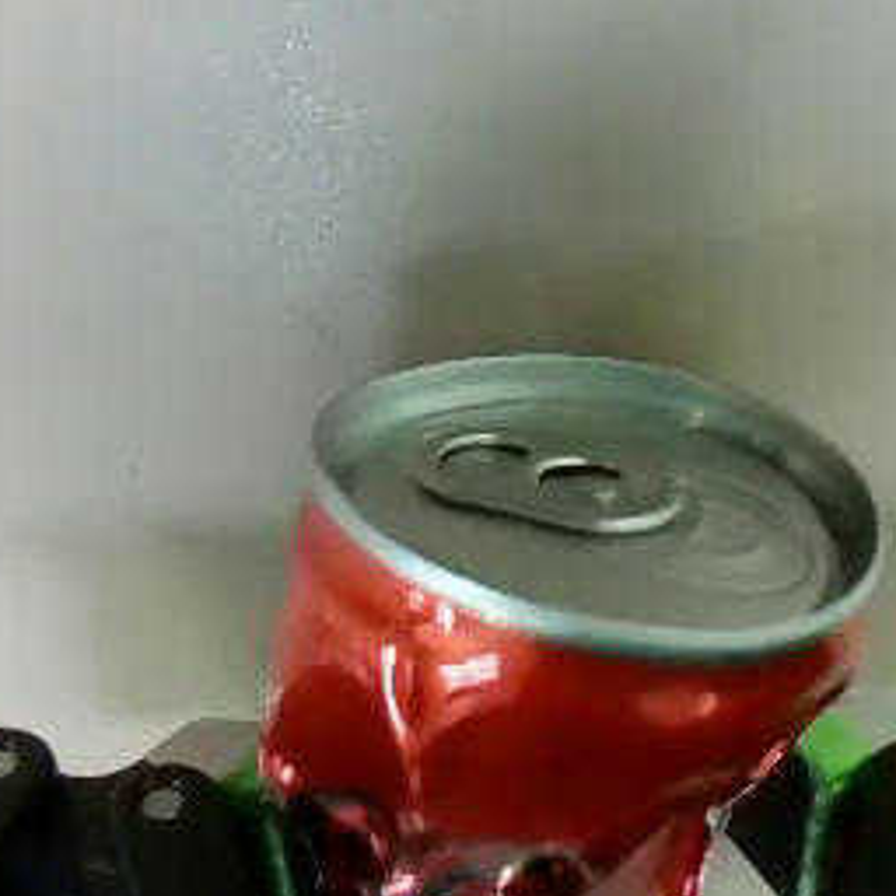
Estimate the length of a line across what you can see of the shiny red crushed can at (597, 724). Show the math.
True span ≈ 4.7 cm
Edge pixels: (273, 670), (777, 754)
Span in the image = √((777 − 273)² + (754 − 670)²) = 511 px
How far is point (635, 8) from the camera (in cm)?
13.2
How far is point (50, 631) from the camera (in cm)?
15.4
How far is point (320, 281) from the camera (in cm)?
14.1
